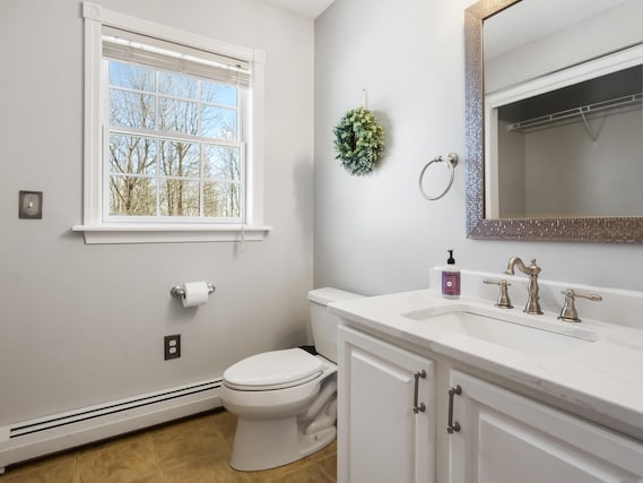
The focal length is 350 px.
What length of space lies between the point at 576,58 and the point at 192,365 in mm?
2187

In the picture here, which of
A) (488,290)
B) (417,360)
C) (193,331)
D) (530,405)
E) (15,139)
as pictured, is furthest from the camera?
(193,331)

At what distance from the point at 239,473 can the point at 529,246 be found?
151cm

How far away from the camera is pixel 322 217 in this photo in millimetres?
2322

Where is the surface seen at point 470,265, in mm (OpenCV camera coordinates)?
(598, 95, 1430)

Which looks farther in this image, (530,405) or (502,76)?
(502,76)

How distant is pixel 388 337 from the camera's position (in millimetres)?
1025

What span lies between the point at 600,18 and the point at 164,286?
210 centimetres

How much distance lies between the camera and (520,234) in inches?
49.7

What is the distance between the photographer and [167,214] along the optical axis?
6.64 feet

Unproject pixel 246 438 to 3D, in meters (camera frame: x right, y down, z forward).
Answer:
(-0.33, 0.88, 1.58)

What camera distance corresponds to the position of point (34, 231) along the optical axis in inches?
63.5

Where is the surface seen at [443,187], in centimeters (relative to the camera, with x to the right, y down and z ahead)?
(52, -23, 152)

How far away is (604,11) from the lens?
1.06 metres

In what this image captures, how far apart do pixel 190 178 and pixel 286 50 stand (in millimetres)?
1046

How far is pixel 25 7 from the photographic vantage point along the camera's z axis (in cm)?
158

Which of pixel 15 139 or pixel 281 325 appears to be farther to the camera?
pixel 281 325

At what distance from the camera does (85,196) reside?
171 cm

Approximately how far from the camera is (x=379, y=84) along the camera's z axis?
1857 millimetres

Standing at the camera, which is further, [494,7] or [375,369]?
[494,7]

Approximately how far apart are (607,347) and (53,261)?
2087mm

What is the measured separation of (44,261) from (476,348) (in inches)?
72.6

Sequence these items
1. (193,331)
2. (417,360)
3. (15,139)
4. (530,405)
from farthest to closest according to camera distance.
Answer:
(193,331) > (15,139) > (417,360) > (530,405)
